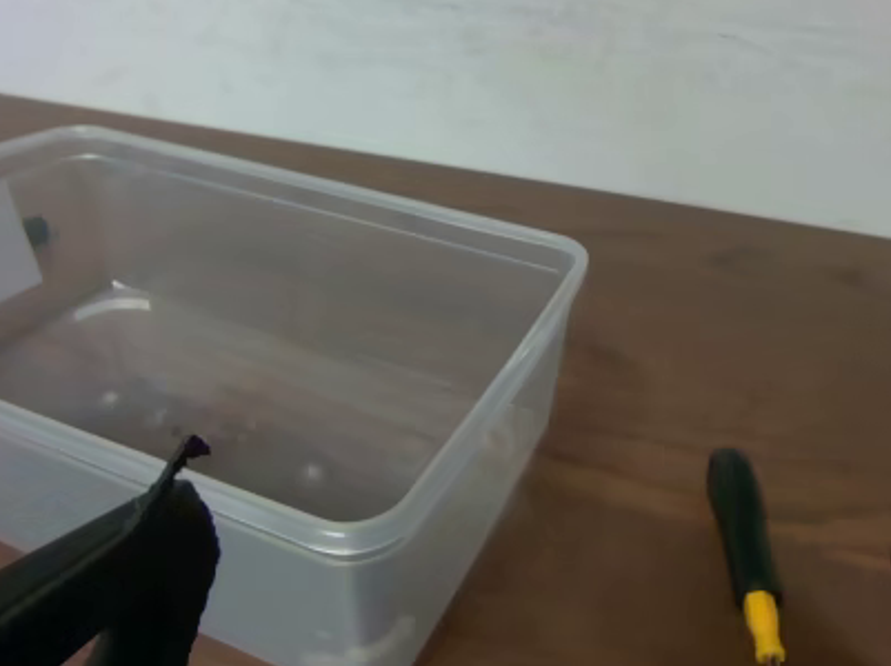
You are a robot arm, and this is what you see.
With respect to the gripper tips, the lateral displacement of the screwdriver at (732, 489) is 7.9 cm to the right.
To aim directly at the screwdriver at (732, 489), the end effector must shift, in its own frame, down.
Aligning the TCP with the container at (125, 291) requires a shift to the left.
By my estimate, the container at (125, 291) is 43.4 cm from the camera.
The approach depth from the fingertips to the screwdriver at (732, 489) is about 18.1 cm.
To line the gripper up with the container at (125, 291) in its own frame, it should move 26.0 cm to the left and 11.7 cm down.
